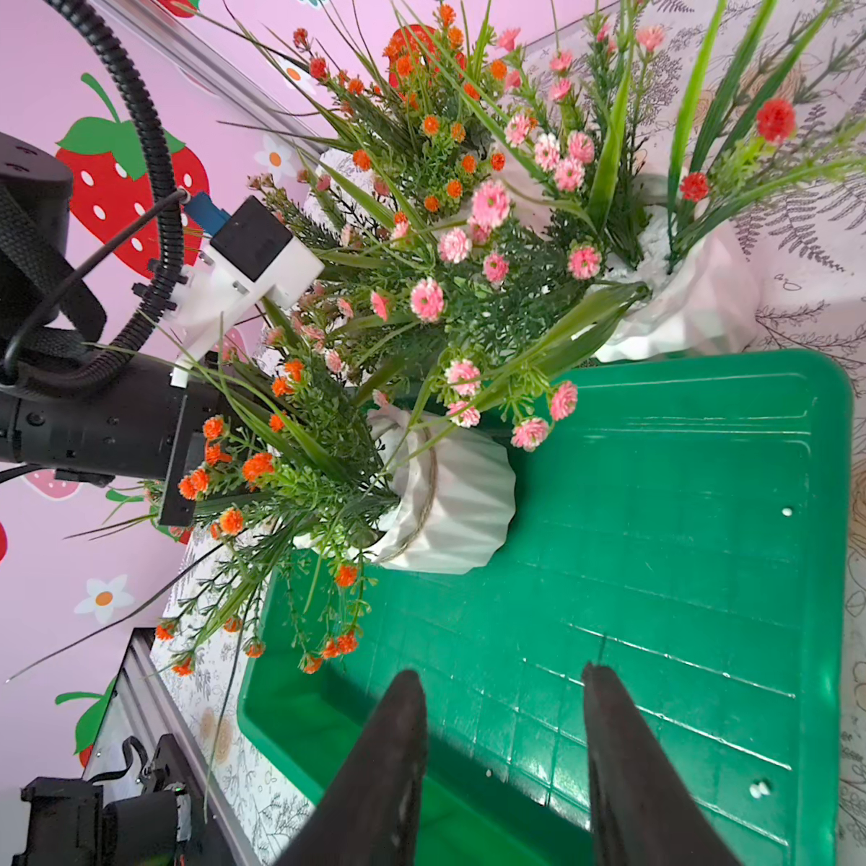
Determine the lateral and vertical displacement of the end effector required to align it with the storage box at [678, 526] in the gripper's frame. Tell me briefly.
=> The gripper should go 9 cm right and 7 cm down.
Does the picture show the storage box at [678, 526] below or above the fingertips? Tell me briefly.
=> The storage box at [678, 526] appears above the fingertips in the picture.
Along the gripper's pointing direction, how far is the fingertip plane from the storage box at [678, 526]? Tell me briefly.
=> 15 cm in the pointing direction.
